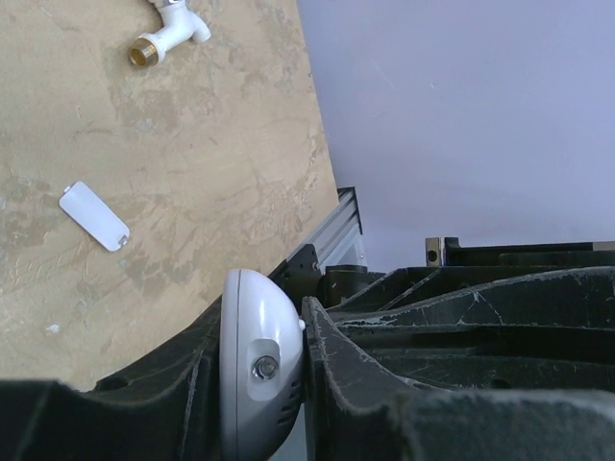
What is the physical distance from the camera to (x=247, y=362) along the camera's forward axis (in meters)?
0.09

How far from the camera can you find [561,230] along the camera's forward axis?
67.9 cm

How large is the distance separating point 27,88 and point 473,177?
0.63 metres

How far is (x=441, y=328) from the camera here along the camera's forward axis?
0.532 feet

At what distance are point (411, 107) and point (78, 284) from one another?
571 millimetres

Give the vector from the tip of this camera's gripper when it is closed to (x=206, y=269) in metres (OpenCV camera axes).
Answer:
(-0.097, 0.017, 0.296)

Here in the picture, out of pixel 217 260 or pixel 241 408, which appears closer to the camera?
pixel 241 408

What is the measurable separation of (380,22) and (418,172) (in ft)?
0.83

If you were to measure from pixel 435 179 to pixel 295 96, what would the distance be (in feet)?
0.94

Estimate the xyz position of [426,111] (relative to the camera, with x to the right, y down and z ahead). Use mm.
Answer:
(194, -195, 685)

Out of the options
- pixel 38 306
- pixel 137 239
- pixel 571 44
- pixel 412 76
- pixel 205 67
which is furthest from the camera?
pixel 412 76

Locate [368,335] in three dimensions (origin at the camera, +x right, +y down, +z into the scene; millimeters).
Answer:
(24, 42, 166)

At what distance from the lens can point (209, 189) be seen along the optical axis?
45.2cm

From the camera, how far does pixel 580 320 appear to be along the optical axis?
147 mm

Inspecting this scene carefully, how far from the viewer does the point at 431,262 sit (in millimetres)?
221

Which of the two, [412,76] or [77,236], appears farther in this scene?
[412,76]

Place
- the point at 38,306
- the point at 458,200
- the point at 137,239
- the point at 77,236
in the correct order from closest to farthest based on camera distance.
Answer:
the point at 38,306 < the point at 77,236 < the point at 137,239 < the point at 458,200

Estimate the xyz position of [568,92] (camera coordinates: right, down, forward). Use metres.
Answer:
(0.369, -0.195, 0.594)

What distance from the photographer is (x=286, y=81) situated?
602 mm

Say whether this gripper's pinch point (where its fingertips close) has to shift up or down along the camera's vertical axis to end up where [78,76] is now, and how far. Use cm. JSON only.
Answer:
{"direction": "up", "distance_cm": 14.8}

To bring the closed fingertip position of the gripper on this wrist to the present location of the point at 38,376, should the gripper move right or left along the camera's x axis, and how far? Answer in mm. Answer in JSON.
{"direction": "left", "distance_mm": 181}

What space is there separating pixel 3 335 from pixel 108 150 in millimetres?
161

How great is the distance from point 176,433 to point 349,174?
750 mm

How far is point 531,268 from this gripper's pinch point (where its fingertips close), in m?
0.11

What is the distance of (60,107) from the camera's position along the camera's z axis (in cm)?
30.7

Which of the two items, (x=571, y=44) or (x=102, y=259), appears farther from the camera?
(x=571, y=44)

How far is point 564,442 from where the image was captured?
0.03 m
